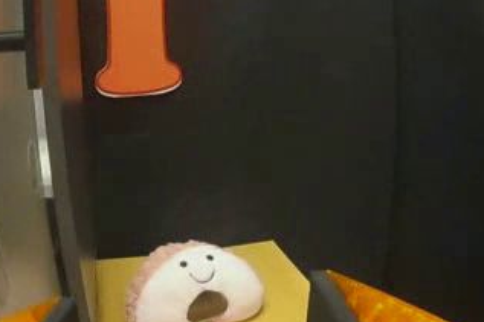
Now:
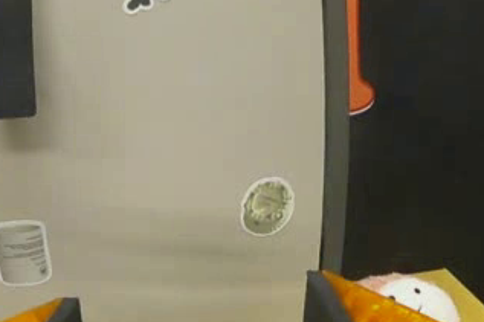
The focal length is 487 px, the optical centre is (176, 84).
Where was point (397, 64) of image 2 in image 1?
[205, 47]
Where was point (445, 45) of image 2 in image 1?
[250, 26]
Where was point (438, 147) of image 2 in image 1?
[248, 123]
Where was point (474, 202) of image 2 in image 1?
[291, 175]
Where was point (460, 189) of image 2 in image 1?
[275, 163]
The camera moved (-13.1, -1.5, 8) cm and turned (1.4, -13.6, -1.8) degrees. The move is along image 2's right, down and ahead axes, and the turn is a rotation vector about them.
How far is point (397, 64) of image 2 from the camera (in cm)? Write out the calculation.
Match in image 1: (205, 47)
Lens distortion: too large to triangulate
Estimated depth ≈ 82.4 cm
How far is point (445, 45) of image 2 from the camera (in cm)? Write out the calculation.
Match in image 1: (250, 26)
Lens distortion: too large to triangulate
Estimated depth ≈ 80.8 cm
